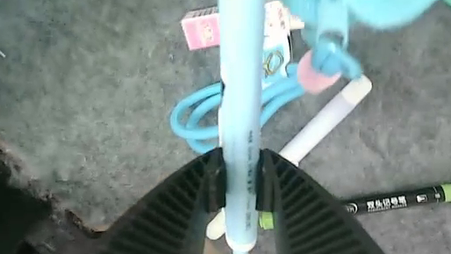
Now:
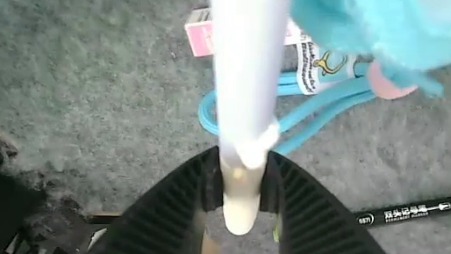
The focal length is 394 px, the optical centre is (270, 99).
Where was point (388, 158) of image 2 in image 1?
[371, 143]
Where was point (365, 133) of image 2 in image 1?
[347, 118]
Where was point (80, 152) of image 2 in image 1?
[85, 161]
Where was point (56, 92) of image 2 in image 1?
[64, 102]
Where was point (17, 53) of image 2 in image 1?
[30, 65]
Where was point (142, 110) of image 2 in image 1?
[143, 113]
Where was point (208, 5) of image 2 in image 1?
[201, 10]
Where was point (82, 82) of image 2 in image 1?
[88, 90]
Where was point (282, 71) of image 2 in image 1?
hidden
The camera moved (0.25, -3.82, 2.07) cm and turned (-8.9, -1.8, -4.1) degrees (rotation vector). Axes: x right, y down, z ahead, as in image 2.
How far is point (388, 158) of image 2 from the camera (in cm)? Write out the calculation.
Same point in image 1: (371, 143)
Lens distortion: small
Corrected for the turn = (371, 143) rotated by (8.9, 1.8, 4.1) degrees = (382, 89)
Disparity in y = 89 - 158 = -69 px
Pixels from centre = 89 - 99 = -10 px
Depth = (focal length * move down - pixels from centre * move ahead) / disparity = (394 * (-3.82) - (-10) * 2.07) / (-69) = (-1505.08 - (-20.7)) / (-69) = -1484.38 / (-69) = 21.5 cm
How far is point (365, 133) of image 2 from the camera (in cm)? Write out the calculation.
Same point in image 1: (347, 118)
Lens distortion: small
Corrected for the turn = (347, 118) rotated by (8.9, 1.8, 4.1) degrees = (361, 63)
Disparity in y = 63 - 133 = -70 px
Pixels from centre = 63 - 99 = -36 px
Depth = (focal length * move down - pixels from centre * move ahead) / disparity = (394 * (-3.82) - (-36) * 2.07) / (-70) = (-1505.08 - (-74.52)) / (-70) = -1430.56 / (-70) = 20.4 cm
